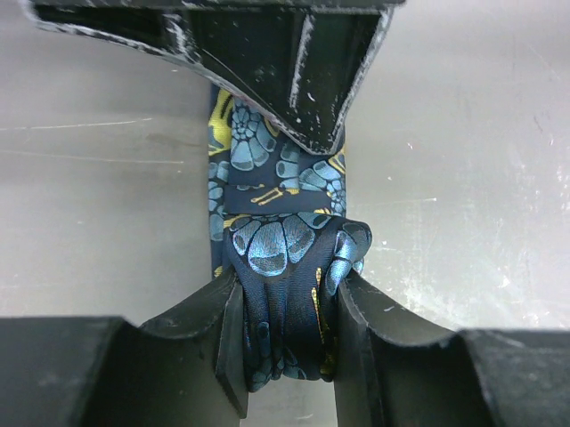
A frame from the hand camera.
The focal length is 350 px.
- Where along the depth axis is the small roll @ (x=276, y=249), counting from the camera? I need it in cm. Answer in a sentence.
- The estimated depth of the small roll @ (x=276, y=249) from the camera is 11.5 centimetres.
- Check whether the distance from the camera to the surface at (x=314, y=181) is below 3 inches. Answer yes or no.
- no
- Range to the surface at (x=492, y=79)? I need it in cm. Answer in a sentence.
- The z-distance from the camera to the surface at (x=492, y=79) is 18.8 centimetres.
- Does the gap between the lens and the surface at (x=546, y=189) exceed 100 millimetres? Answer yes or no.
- yes
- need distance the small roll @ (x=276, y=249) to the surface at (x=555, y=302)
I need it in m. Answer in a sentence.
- The real-world distance between the small roll @ (x=276, y=249) and the surface at (x=555, y=302) is approximately 0.149 metres.
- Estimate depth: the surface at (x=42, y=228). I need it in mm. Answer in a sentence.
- Looking through the camera, the surface at (x=42, y=228) is about 159 millimetres away.
